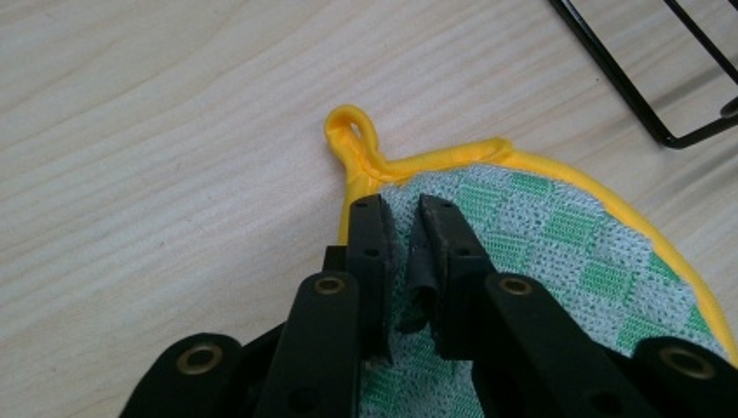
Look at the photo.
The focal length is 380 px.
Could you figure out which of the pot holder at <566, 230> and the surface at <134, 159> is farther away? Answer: surface at <134, 159>
